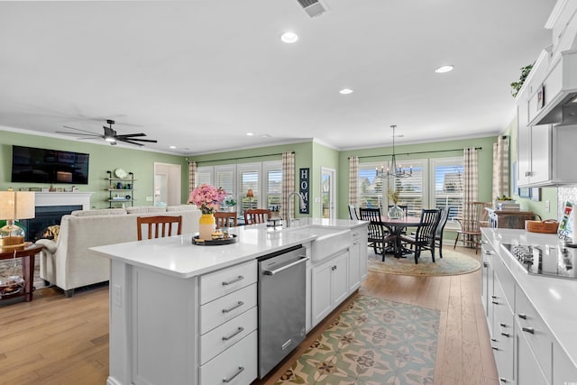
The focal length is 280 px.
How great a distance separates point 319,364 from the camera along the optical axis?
2.11m

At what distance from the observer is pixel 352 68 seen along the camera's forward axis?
10.3 feet

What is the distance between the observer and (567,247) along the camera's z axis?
1.87m

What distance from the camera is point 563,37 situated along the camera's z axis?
72.3 inches

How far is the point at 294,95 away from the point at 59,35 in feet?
8.48

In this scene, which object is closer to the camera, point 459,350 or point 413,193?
point 459,350

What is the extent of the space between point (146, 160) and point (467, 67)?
8.06 metres

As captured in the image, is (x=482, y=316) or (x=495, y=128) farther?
(x=495, y=128)

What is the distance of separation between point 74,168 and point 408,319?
763 cm

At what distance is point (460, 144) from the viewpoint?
6.64 metres

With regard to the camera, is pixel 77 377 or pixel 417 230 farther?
pixel 417 230

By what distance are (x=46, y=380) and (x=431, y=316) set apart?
3.30 m

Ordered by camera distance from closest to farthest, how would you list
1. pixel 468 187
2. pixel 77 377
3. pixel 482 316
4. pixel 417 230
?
pixel 77 377 < pixel 482 316 < pixel 417 230 < pixel 468 187

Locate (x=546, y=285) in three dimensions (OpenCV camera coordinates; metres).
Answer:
(1.09, 0.39, 1.18)

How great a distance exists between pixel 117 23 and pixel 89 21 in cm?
21

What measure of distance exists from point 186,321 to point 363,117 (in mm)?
4573

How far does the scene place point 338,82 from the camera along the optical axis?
3.54 meters

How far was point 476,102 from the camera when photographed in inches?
166

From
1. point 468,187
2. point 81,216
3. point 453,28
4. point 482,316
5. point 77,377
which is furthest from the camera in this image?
point 468,187

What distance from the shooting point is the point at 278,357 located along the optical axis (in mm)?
1979

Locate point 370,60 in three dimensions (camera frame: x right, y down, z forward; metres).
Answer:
(0.86, -1.39, 2.97)

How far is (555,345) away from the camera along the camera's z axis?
816 mm

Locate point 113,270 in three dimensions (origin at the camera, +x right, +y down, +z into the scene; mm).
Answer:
(-1095, 490, 1755)
